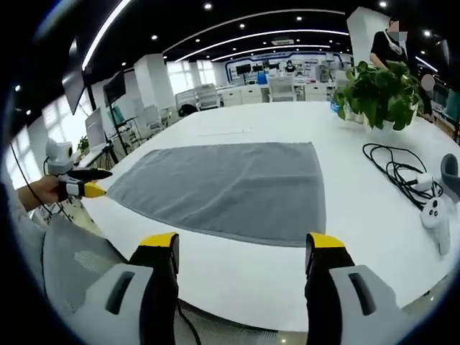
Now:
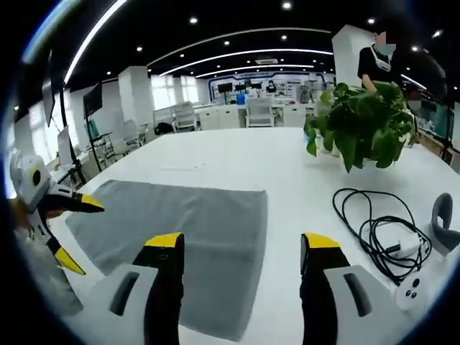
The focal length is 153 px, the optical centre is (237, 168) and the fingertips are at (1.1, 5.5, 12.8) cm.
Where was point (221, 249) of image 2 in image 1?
[289, 178]
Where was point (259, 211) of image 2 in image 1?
[311, 155]
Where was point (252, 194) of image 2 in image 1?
[301, 144]
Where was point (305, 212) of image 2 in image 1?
[344, 156]
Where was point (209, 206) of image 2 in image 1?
[270, 153]
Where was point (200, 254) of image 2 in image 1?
[272, 184]
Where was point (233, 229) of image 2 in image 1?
[294, 166]
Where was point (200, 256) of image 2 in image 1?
[273, 186]
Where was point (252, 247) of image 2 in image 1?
[314, 175]
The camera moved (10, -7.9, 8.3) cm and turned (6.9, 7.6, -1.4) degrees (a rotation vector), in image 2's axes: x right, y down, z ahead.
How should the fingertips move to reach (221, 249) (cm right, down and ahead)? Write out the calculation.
Match in image 1: (289, 178)
Lens distortion: too large to triangulate
Depth by eye ≈ 24.6 cm
Right of the camera ≈ -2.9 cm
Down from the camera ≈ 14.6 cm
From the fingertips = (right, down, depth) − fingertips = (-2.9, 14.6, 24.6) − (1.1, 5.5, 12.8) = (-4.0, 9.1, 11.8) cm
Would closing now pinch that exact spot? no
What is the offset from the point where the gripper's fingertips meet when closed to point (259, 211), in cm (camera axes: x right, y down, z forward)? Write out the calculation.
Match in image 1: (311, 155)
Lens distortion: too large to triangulate
Depth by eye ≈ 32.4 cm
Right of the camera ≈ 4.9 cm
Down from the camera ≈ 9.6 cm
From the fingertips = (right, down, depth) − fingertips = (4.9, 9.6, 32.4) − (1.1, 5.5, 12.8) = (3.8, 4.1, 19.6) cm
Would closing now pinch that exact spot? no
